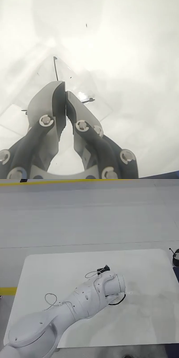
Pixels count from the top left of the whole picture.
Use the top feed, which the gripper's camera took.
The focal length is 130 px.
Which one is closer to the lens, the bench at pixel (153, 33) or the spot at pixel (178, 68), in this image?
The bench at pixel (153, 33) sits closer.

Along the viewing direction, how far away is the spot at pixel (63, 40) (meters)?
0.140 m.

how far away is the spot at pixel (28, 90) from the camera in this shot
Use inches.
It's roughly 5.9 in from the lens.

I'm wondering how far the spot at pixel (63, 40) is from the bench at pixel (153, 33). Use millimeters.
Approximately 114 mm.

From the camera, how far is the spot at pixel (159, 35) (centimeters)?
17.6 cm from the camera.

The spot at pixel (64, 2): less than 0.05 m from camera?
no

